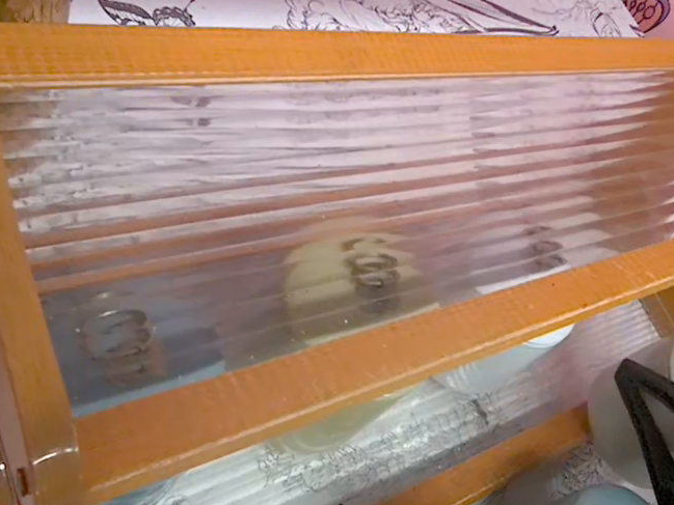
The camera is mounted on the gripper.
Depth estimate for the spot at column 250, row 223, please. About 24.5 cm.
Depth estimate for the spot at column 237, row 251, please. About 23.8 cm.
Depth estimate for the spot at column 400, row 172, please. About 28.7 cm.
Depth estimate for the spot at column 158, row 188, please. About 23.6 cm.
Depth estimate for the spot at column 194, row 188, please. About 24.2 cm.
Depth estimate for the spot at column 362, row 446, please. About 38.6 cm.
